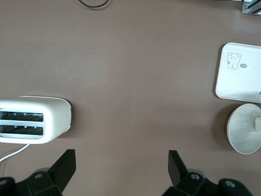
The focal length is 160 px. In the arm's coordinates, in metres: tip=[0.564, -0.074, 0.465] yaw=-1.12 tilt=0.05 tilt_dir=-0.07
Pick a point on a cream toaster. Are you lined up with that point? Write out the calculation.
Cream toaster: at (30, 122)
Spot straight below the gripper: (126, 110)
Error right in the picture ≈ -0.290 m
Error up in the picture ≈ -0.012 m
Picture right, in the arm's axes = (cos(yaw), sin(yaw)) = (cos(-1.12), sin(-1.12)) = (0.436, -0.900)
Picture up, in the arm's axes = (-sin(yaw), cos(yaw)) = (0.900, 0.436)
Move = error right · picture right + error up · picture up = -0.290 · (0.436, -0.900) + (-0.012) · (0.900, 0.436) = (-0.137, 0.256) m
New position = tip + move = (0.564, -0.074) + (-0.137, 0.256) = (0.427, 0.182) m
Distance to move = √((-0.137)² + 0.256²) = 0.290 m
Lined up (within 0.02 m)? 0.290 ≥ 0.02, so no
